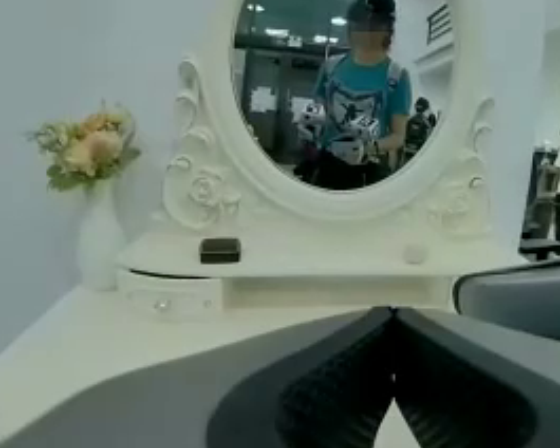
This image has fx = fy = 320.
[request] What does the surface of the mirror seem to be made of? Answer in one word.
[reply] Glass
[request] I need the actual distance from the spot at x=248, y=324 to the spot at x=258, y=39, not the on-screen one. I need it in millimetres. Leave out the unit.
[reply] 508
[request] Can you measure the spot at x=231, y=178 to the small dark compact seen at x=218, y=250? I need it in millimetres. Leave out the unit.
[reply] 139
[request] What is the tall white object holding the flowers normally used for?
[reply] It is used to hold and display flowers.
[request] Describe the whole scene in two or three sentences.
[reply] A cream-white dressing table with a carved oval mirror stands against a pale wall, with a white vase of peach and yellow flowers on the left and a small dark box near a little drawer. The mirror reflects a person in a teal T-shirt and dark cap holding white and dark devices. The dark jaws of a gripper fill the bottom of the view.
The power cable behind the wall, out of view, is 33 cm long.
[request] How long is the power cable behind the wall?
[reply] 33 cm long
